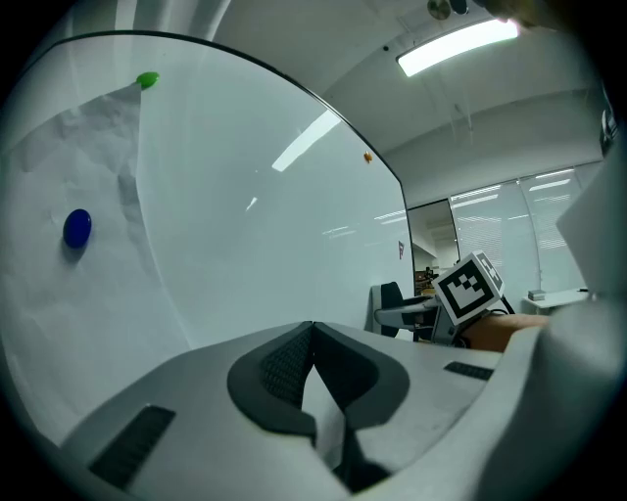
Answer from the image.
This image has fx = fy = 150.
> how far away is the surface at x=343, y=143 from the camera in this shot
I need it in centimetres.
It's 28.5 centimetres away.
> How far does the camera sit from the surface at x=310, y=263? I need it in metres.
About 0.180 metres from the camera.
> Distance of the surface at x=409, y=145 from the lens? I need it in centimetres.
I'd estimate 207.5 centimetres.
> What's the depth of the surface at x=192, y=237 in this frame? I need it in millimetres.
The surface at x=192, y=237 sits about 103 millimetres away.
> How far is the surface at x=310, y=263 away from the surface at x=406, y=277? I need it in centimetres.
The distance is about 39.6 centimetres.
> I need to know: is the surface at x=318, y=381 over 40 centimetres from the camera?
Nope
